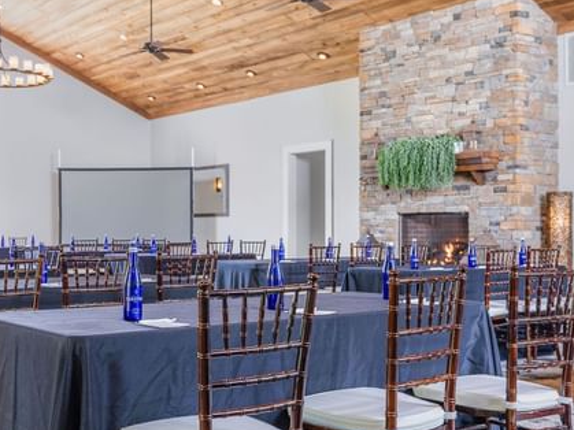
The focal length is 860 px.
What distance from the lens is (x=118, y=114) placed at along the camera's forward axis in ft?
51.5

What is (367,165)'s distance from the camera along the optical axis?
10803 millimetres

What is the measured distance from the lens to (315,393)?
3.06 metres

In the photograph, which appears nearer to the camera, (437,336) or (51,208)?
(437,336)

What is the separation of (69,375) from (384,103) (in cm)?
860

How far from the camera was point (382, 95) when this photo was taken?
1061 cm

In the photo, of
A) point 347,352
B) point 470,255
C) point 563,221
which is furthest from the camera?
point 563,221

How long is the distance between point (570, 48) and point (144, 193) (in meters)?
7.37

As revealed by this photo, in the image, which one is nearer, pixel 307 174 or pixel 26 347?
pixel 26 347

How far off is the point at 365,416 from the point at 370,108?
27.5 ft

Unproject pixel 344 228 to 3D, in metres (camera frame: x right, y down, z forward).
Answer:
(0.79, 0.18, 12.22)

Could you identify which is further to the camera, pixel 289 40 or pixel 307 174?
pixel 307 174

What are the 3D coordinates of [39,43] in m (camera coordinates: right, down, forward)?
(-4.22, -2.94, 14.27)

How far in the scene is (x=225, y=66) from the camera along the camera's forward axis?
12.8m

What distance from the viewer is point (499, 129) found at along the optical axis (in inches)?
369

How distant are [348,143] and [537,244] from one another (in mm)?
3504

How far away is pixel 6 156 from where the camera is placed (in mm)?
14339

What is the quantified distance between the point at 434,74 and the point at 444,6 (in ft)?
2.47

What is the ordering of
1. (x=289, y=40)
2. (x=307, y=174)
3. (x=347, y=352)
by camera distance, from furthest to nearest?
(x=307, y=174) > (x=289, y=40) > (x=347, y=352)

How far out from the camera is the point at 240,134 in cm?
1413

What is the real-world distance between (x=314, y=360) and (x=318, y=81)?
9.84 metres

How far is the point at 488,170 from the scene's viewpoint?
9.41 meters

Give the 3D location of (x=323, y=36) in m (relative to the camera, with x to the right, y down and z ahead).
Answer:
(0.46, -2.29, 11.15)
